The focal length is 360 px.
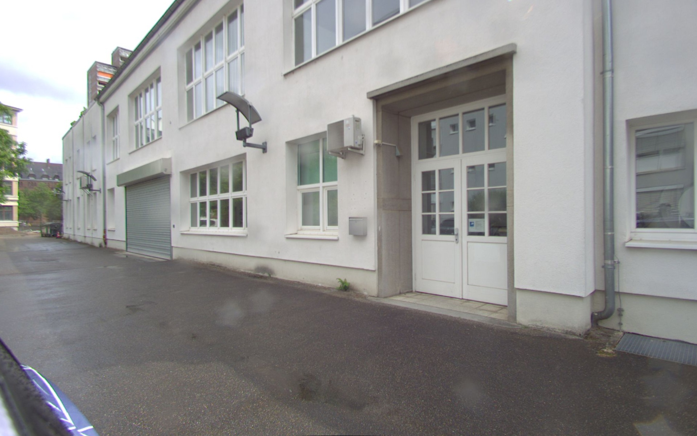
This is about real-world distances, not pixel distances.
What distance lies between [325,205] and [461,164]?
3018 millimetres

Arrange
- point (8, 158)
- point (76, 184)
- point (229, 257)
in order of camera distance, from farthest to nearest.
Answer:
1. point (8, 158)
2. point (76, 184)
3. point (229, 257)

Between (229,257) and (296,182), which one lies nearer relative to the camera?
(296,182)

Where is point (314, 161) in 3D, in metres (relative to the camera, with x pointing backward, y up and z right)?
(-8.58, 1.28, -0.68)

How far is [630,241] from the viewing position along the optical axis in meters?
4.26

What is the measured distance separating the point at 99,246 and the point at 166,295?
38.2 feet

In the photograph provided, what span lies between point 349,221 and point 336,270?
99 cm

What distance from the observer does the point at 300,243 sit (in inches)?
311

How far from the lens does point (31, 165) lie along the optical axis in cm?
4078

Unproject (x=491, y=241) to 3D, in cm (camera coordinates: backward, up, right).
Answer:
(-574, -37, 235)

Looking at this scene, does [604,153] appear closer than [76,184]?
Yes

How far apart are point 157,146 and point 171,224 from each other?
3.43 m

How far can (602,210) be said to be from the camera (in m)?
4.44

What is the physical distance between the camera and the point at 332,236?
24.6 ft

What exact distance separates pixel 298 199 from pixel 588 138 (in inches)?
228

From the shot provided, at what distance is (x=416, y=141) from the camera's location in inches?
265

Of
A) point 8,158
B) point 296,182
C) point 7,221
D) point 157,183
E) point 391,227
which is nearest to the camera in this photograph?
point 391,227

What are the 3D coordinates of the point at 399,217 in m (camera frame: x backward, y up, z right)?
(-6.55, -0.01, 1.02)

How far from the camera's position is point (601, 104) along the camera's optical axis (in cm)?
447

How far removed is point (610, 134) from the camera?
14.6ft

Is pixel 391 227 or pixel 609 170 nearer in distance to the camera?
pixel 609 170

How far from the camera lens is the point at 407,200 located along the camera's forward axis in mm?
6664

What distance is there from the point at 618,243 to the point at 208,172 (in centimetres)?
1107
